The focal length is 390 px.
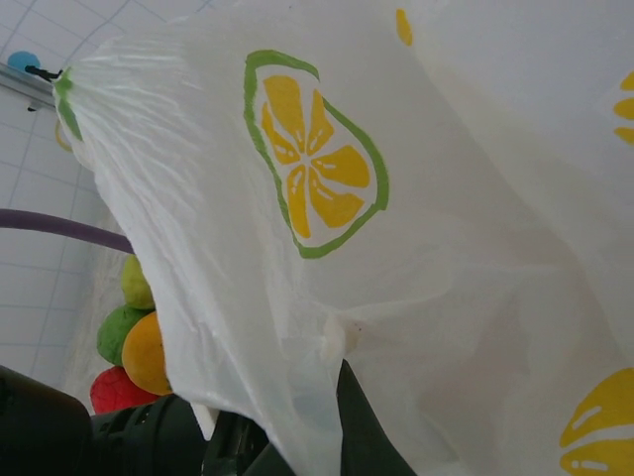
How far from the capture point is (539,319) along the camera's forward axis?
208 mm

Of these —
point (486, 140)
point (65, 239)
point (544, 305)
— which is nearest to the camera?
point (544, 305)

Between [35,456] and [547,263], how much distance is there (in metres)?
0.248

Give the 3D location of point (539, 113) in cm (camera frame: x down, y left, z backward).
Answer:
(-7.6, -13.3, -23.3)

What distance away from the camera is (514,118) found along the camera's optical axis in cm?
24.3

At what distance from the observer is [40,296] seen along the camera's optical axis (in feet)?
2.283

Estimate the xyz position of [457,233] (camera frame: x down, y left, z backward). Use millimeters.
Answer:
(-3, -87, -247)

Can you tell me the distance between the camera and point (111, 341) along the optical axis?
1.247 ft

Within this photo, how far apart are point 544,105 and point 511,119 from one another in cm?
1.9

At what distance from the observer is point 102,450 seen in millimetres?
161

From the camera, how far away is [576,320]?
0.667 ft

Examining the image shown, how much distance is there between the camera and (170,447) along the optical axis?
0.160 metres

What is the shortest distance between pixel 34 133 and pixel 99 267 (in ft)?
1.000

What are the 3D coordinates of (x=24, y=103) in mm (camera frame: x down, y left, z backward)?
(-252, 553, -715)

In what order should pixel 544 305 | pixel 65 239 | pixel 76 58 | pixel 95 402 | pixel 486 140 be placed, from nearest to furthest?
pixel 544 305
pixel 486 140
pixel 95 402
pixel 76 58
pixel 65 239

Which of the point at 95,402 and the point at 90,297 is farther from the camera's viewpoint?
the point at 90,297

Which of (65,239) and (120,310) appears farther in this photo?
(65,239)

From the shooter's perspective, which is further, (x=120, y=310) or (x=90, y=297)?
(x=90, y=297)

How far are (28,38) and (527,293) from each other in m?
0.788

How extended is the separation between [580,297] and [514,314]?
34 mm

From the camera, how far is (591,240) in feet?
0.681

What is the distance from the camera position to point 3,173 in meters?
0.679
